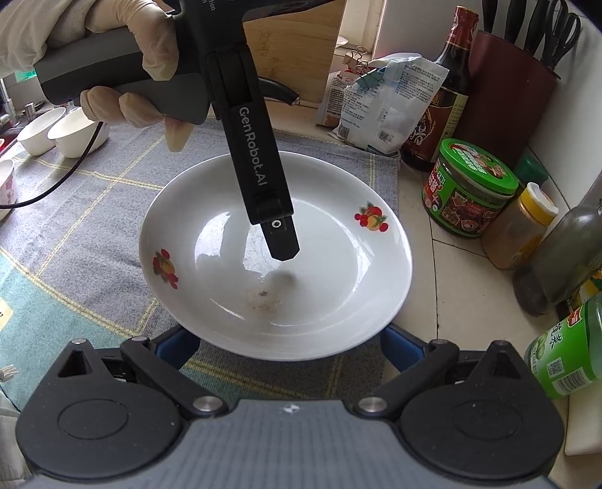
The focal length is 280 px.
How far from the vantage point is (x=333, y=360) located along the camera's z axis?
0.186 m

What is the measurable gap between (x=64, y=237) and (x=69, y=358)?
0.241 m

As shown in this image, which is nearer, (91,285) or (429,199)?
(91,285)

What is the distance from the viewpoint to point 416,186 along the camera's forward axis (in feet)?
1.072

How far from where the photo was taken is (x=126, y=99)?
119 mm

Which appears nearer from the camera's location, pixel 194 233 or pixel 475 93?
pixel 194 233

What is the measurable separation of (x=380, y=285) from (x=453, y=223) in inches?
7.24

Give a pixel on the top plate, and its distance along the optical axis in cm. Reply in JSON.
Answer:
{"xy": [320, 263], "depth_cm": 17.1}

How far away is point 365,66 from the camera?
1.066ft

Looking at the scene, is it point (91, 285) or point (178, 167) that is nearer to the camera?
point (91, 285)

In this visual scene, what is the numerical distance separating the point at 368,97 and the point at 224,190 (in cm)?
25.3

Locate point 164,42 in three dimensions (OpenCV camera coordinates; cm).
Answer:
(-6.4, -10.8, 9.8)

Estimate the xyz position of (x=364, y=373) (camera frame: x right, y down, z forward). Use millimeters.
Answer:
(50, 82, 182)

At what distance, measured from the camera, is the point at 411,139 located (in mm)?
329

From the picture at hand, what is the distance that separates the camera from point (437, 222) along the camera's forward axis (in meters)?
0.290

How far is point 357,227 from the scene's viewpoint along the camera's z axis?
0.603 feet

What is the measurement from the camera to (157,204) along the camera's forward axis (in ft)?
0.480

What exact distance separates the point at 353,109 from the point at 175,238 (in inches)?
11.57
